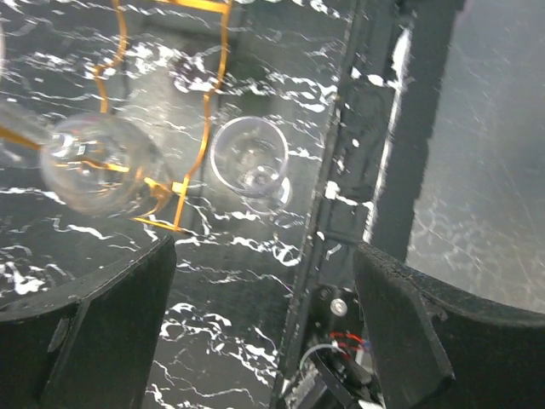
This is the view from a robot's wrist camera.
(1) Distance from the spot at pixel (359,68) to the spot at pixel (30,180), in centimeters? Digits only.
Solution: 47.5
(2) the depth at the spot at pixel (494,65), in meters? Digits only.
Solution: 0.433
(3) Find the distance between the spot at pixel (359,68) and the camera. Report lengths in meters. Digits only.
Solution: 0.444
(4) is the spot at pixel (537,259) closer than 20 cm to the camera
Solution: Nope.
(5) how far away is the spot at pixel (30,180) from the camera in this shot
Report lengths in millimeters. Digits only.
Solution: 455
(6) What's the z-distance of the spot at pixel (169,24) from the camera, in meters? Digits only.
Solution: 0.461
